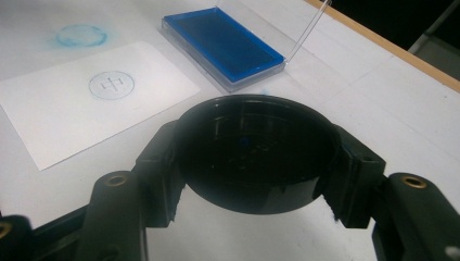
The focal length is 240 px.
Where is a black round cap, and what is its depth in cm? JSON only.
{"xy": [255, 152], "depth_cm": 11.3}
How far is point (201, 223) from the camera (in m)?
0.158
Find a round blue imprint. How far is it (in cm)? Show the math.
Pixel: (111, 86)
Edges: (89, 85), (133, 85)
Apparent size = 133 - 89 = 44 px
True size ≈ 3.9 cm
Depth = focal length × true size / apparent size = 240 × 3.9 / 44 = 21.3 cm
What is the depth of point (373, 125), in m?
0.255
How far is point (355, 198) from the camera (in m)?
0.076
